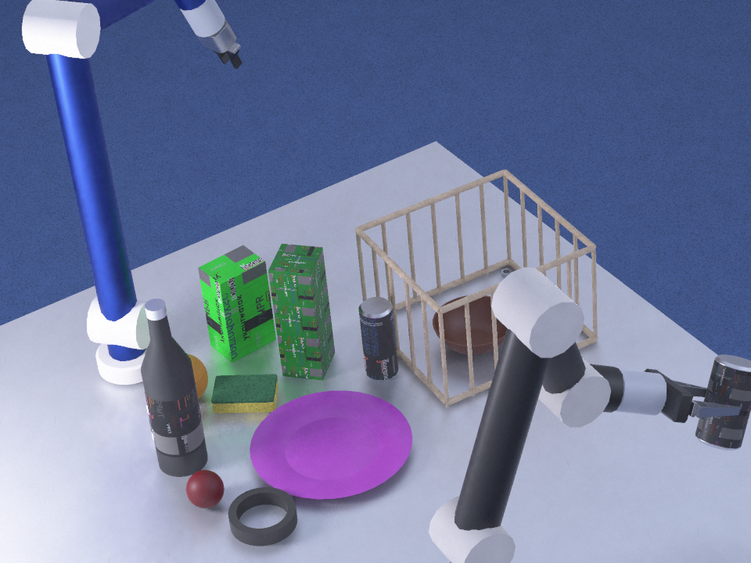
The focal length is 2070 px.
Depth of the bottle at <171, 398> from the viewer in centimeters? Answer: 304
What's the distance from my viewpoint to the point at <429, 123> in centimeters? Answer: 553
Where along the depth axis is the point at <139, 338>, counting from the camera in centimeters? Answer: 327
